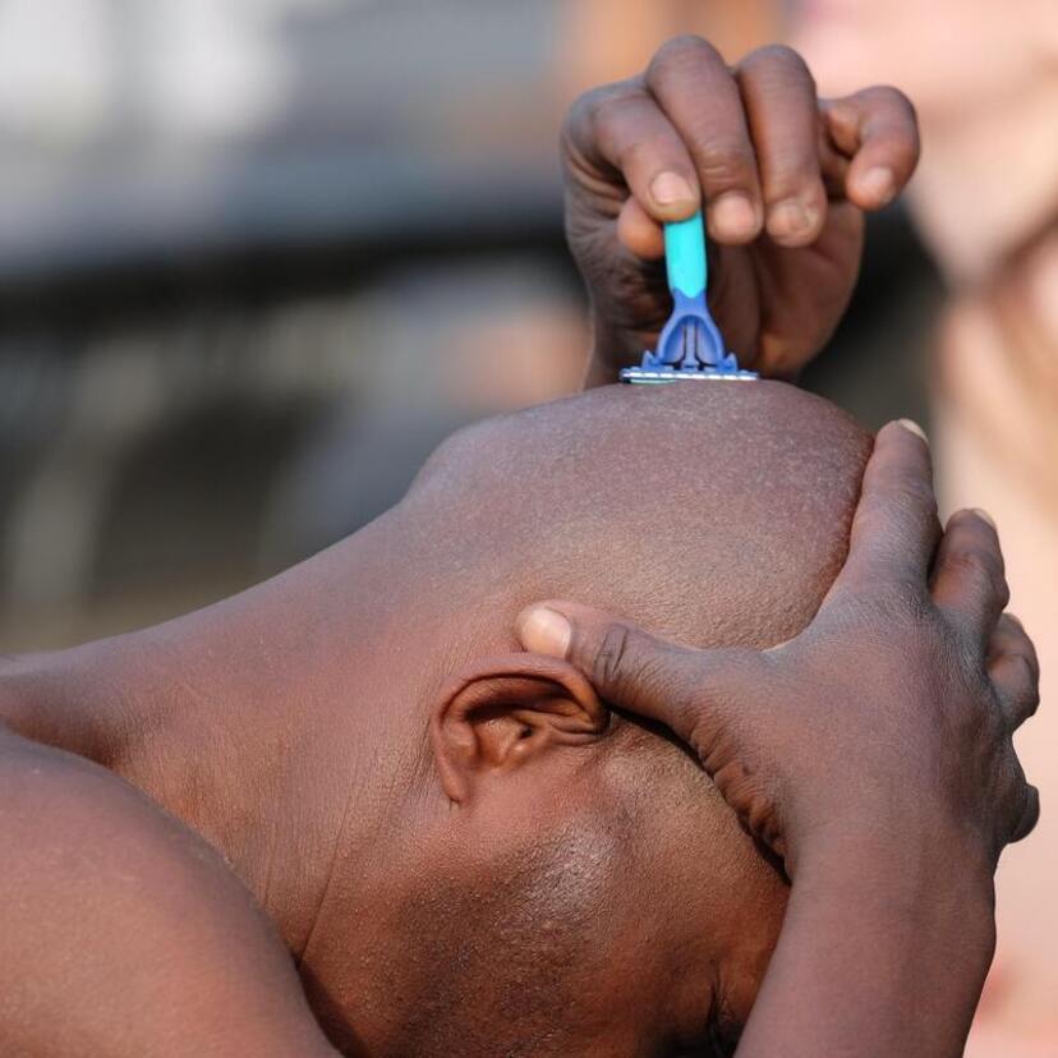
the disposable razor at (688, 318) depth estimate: 0.890 meters
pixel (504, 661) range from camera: 0.763 meters
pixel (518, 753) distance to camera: 0.776 meters
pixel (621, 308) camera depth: 1.025 meters
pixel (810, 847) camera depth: 0.738 meters
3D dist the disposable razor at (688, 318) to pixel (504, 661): 0.174 meters
